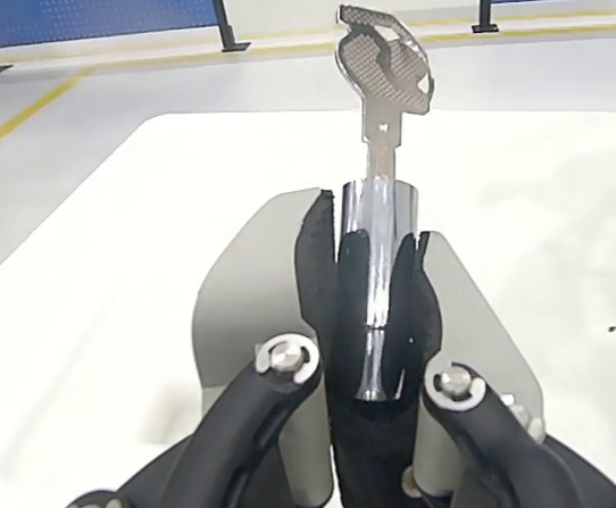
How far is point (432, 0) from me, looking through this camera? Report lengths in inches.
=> ~111.9 in.
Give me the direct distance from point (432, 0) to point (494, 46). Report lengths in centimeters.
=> ~47.1 cm.
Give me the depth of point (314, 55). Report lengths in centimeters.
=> ~286.8 cm.
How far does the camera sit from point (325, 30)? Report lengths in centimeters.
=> ~306.0 cm.
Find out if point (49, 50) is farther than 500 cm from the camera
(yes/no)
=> No.
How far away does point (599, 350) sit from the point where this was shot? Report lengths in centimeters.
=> ~32.3 cm.
